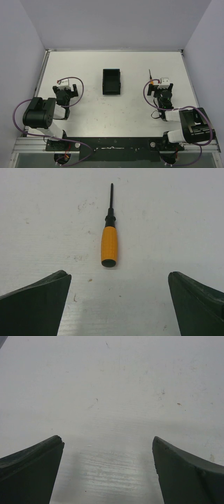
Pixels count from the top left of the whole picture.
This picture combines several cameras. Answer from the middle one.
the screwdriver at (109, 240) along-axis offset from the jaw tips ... 7.6 centimeters.
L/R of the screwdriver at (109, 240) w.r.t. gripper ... Left.
